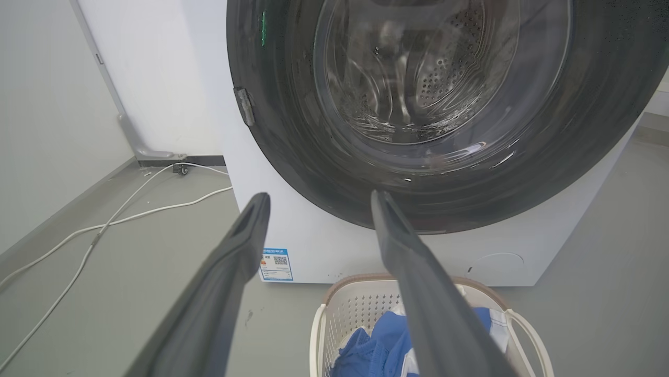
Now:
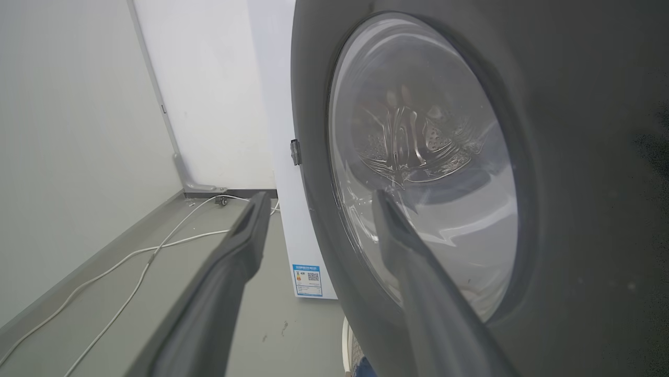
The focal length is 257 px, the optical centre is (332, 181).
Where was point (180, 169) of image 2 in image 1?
[128, 133]
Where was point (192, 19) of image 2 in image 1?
out of view
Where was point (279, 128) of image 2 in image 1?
[215, 66]
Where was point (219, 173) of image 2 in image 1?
[176, 137]
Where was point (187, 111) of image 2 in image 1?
[128, 61]
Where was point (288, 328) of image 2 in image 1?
[253, 318]
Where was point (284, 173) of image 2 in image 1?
[230, 133]
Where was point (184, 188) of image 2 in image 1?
[135, 156]
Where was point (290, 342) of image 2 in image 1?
[255, 336]
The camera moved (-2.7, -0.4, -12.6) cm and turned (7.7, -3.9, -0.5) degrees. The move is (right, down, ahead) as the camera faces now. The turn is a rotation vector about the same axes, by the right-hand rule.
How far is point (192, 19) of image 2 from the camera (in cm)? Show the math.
In image 1: out of view, so can't triangulate
Estimated depth ≈ 93.5 cm
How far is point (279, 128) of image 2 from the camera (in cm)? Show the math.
In image 1: (215, 66)
Lens distortion: small
With the camera's turn undone = (215, 66) rotated by (-7.7, 3.9, 0.5) degrees = (241, 107)
Shift in x = 241 - 279 = -38 px
Pixels from centre = 241 - 332 = -91 px
Depth = (focal length * move right - pixels from centre * move ahead) / shift = (257 * (-2.7) - (-91) * (-12.6)) / (-38) = (-693.9 - 1146.6) / (-38) = -1840.5 / (-38) = 48.4 cm
